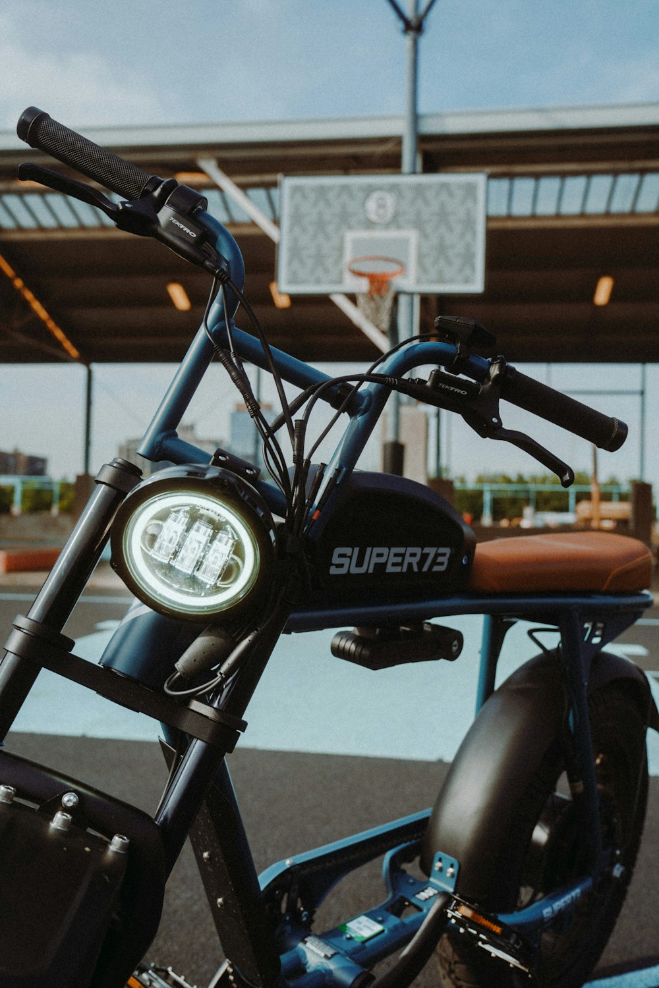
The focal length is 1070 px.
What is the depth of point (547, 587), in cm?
148.2
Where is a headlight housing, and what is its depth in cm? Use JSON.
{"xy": [195, 543], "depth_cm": 96.4}
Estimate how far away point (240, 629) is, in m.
0.994
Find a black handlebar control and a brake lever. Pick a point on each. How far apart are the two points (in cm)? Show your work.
Black handlebar control: at (83, 154), depth ≈ 104.4 cm
Brake lever: at (145, 213), depth ≈ 102.3 cm
Gap in the image plane ≈ 9.0 cm
Depth gap = 104.4 - 102.3 = 2.1 cm
Total distance = √(gap in the image plane² + depth gap²) = √(9.0² + 2.1²) = 9.2 cm
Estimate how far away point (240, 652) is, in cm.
97.5
